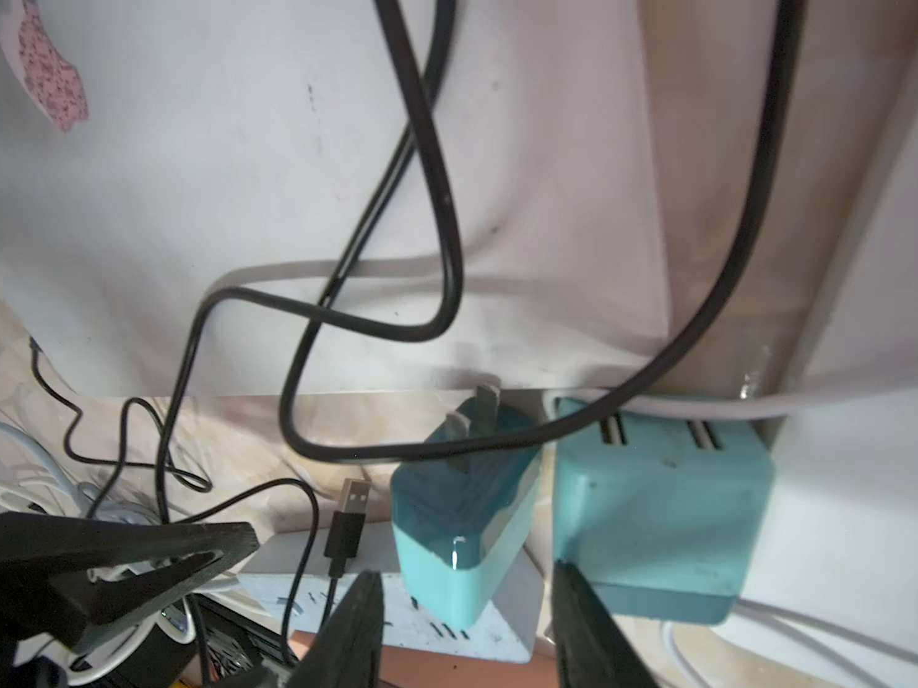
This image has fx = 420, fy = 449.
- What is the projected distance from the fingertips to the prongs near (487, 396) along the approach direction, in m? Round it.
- ~0.03 m.
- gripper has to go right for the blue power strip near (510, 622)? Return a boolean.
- True
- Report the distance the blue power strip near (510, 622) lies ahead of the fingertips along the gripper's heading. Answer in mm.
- ~25 mm.
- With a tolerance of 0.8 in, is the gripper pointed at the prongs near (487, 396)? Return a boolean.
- False
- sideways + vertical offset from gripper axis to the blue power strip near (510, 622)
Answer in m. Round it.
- Right by 0.01 m, then down by 0.05 m.
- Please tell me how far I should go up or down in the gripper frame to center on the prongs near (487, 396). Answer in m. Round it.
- Up by 0.03 m.
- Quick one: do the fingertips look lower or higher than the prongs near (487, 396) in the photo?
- Lower.
